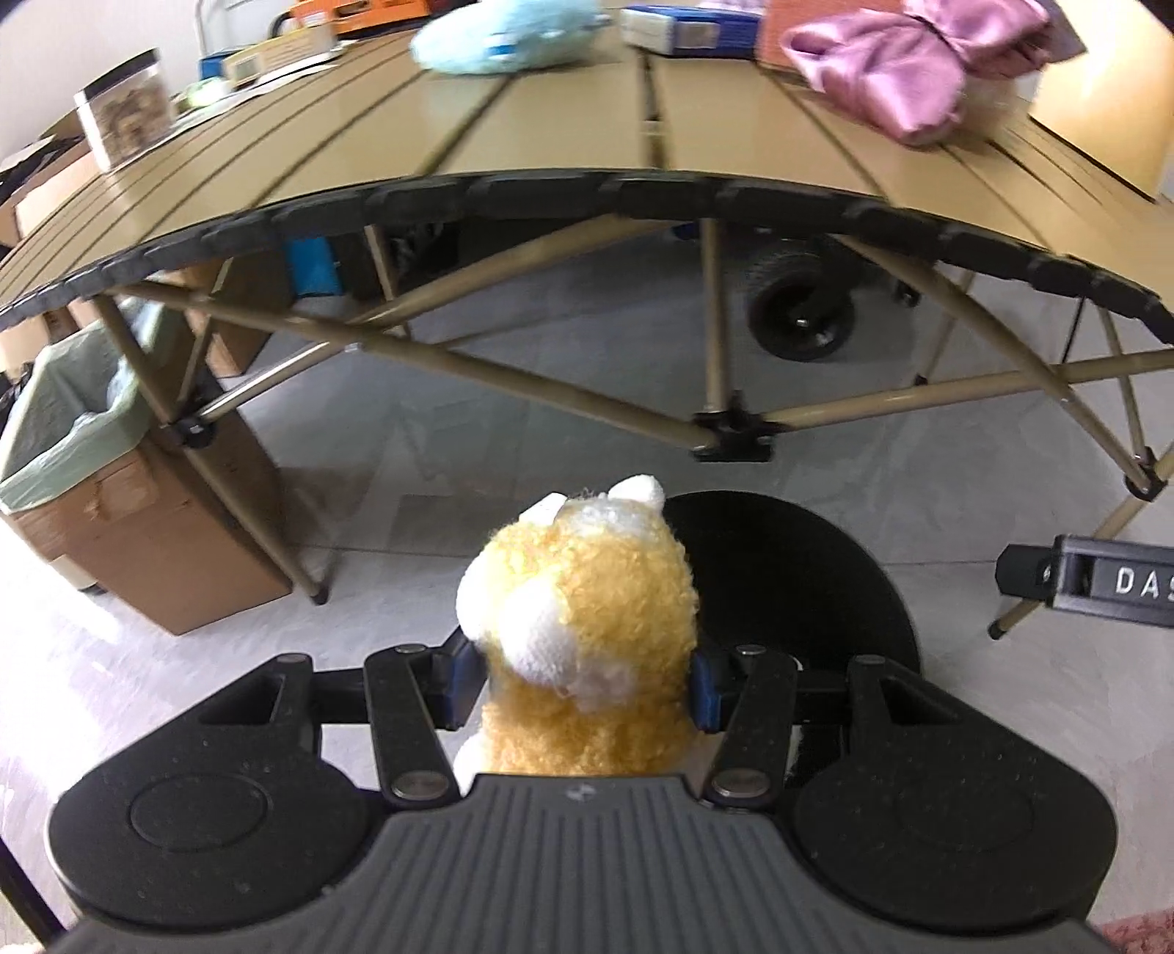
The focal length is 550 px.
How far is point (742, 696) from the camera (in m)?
0.084
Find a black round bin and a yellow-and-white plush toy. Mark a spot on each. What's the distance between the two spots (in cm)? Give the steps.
Black round bin: pixel (808, 580), depth ≈ 33.9 cm
Yellow-and-white plush toy: pixel (588, 632), depth ≈ 10.0 cm
Gap across the image ≈ 15.2 cm
Depth gap = 33.9 - 10.0 = 23.9 cm
Straight-line distance = sqrt(gap across the image^2 + depth gap^2) = sqrt(15.2^2 + 23.9^2) = 28.3 cm
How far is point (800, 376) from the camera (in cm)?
76.4
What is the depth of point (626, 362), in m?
0.791
